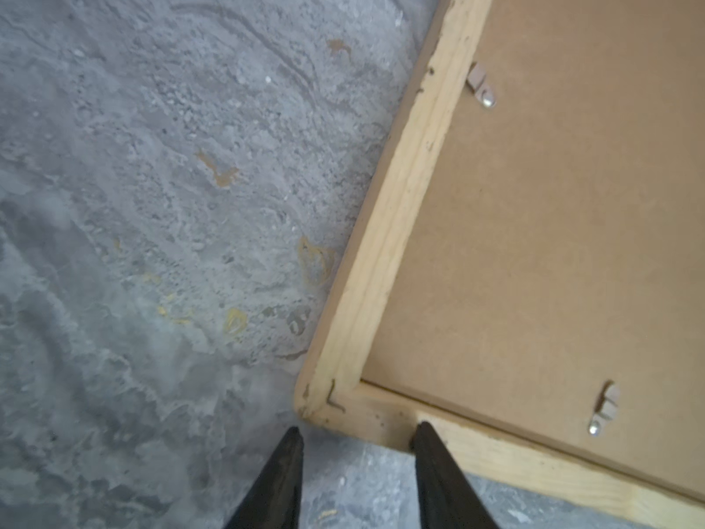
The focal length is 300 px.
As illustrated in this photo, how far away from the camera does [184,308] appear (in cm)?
9.8

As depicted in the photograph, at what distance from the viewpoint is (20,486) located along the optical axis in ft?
0.282

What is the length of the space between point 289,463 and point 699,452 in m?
0.215

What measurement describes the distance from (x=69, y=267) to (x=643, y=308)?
233mm

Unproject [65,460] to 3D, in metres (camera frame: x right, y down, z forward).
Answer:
(-0.086, 0.055, 0.089)

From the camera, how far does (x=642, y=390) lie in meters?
0.139

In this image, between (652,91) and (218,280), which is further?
(652,91)

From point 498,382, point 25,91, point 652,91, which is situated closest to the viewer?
point 25,91

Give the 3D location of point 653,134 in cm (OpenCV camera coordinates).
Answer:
(14.9, -6.0, 14.6)

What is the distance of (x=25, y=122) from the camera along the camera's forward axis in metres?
0.089

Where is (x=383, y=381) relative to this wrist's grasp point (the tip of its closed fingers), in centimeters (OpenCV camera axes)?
(1.1, -1.3, 1.6)

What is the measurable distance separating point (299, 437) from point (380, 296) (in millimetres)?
47

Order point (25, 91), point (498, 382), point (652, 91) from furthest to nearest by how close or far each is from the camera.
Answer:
point (652, 91) > point (498, 382) > point (25, 91)

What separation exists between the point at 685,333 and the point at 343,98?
0.654ft

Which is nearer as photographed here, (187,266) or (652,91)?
(187,266)

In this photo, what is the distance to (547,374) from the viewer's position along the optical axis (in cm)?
12.6

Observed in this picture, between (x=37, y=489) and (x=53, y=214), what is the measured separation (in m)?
0.076

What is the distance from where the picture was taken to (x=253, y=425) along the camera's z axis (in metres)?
0.102

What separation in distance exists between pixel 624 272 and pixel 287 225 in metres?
0.156

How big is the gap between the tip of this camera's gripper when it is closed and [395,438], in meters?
0.013

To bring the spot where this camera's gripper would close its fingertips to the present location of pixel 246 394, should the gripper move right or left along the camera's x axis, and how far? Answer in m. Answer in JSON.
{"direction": "left", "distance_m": 0.037}

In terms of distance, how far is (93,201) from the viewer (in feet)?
0.304

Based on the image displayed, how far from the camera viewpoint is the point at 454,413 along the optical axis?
0.115 meters

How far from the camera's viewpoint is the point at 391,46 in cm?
11.9

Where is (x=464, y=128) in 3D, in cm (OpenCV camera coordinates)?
(4.5, -5.1, 12.1)

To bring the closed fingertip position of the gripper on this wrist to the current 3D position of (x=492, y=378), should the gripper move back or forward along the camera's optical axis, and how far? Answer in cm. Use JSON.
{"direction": "forward", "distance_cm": 2.7}

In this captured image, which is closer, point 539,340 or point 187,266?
point 187,266
